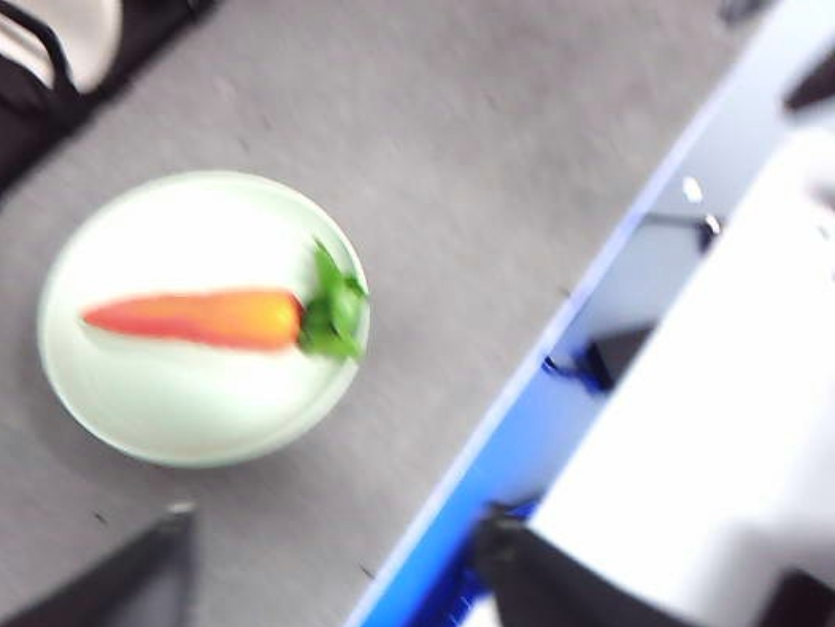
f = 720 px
### Is a right pan the correct fix for the carrot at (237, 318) being off-centre?
No.

### Suppose the robot wants the plate at (173, 403) dead centre in its view. Should it rotate the camera right or left?
Left.

